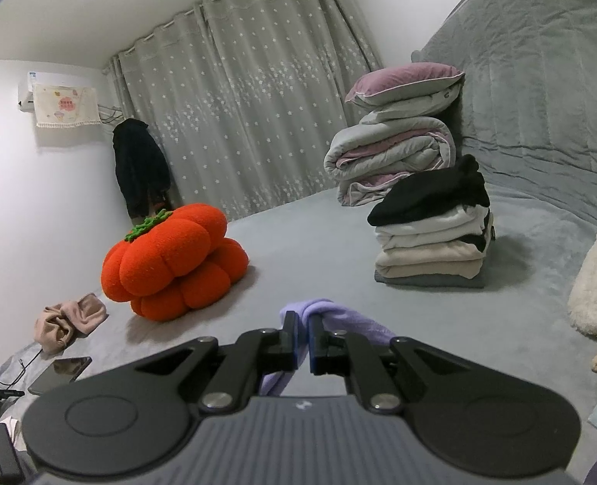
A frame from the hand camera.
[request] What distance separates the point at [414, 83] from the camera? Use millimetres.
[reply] It's about 876 mm away.
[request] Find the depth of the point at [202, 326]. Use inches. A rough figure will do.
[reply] 23 in from the camera.
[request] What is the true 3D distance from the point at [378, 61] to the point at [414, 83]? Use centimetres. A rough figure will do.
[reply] 164 cm
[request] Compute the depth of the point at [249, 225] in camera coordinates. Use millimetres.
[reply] Estimated at 1431 mm.
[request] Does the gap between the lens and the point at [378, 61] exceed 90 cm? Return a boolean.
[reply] True
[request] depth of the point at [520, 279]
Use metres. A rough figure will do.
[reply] I'd say 0.34 m.
